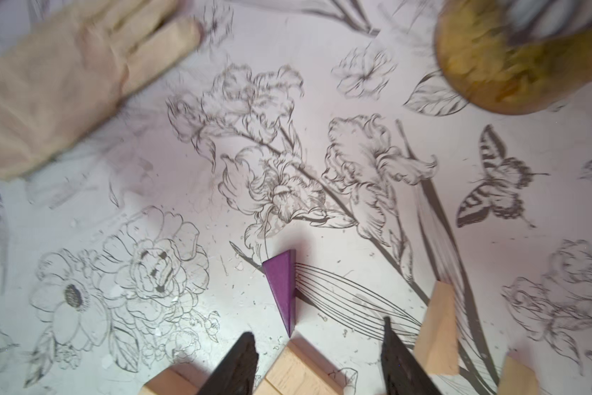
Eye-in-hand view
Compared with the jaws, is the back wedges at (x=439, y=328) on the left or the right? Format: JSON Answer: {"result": "right"}
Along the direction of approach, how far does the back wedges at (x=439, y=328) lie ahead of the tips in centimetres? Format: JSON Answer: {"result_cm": 6.2}
